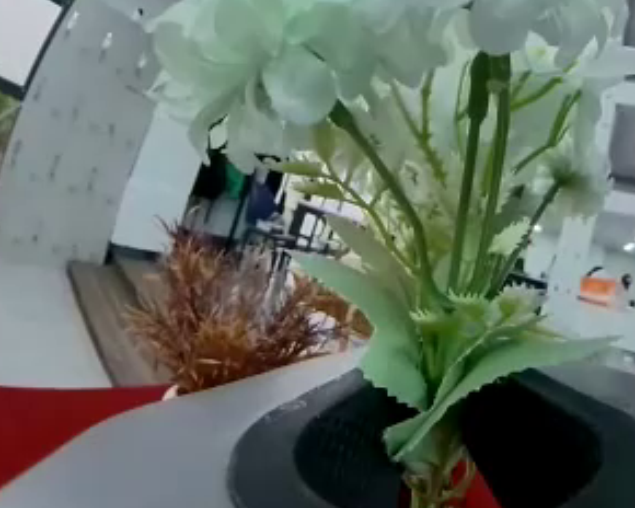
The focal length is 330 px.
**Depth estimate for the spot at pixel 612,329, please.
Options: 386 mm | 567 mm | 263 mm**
386 mm

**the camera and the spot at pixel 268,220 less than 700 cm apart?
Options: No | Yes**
Yes

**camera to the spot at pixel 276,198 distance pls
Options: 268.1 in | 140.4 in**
140.4 in

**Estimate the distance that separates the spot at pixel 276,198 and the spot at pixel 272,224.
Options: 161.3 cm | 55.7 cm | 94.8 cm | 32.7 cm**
32.7 cm

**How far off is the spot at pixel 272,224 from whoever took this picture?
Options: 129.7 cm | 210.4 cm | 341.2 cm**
341.2 cm

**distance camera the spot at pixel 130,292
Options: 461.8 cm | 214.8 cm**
214.8 cm

